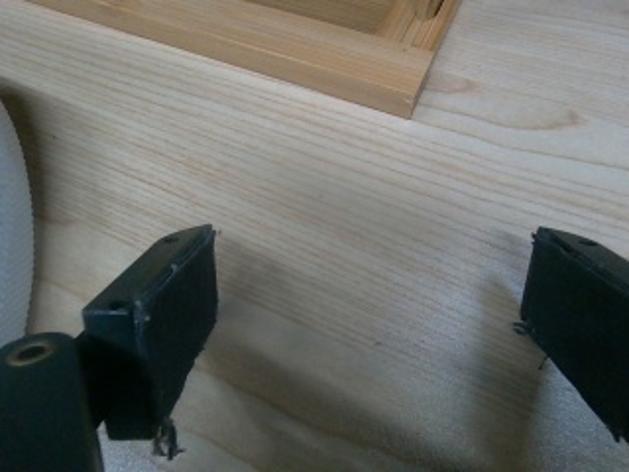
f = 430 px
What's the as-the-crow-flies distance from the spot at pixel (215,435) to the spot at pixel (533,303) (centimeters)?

The straight-line distance between the spot at pixel (215,435) and the spot at pixel (533,303) is 7.3cm.

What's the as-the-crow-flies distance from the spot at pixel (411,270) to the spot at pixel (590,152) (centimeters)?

The straight-line distance between the spot at pixel (411,270) and the spot at pixel (590,152) is 6.9cm.

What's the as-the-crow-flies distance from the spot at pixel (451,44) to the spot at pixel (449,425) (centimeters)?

The straight-line distance between the spot at pixel (451,44) and the spot at pixel (449,425) is 12.5cm.

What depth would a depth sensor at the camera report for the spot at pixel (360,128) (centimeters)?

From where the picture was taken, the spot at pixel (360,128) is about 13.2cm away.

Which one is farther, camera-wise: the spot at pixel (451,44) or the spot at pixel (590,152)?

From the camera's viewpoint, the farther of the spot at pixel (451,44) and the spot at pixel (590,152) is the spot at pixel (451,44).

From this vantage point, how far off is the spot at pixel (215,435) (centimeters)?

The depth at the spot at pixel (215,435) is 9.3cm.

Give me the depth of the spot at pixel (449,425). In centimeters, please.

The z-distance from the camera to the spot at pixel (449,425) is 9.2cm.

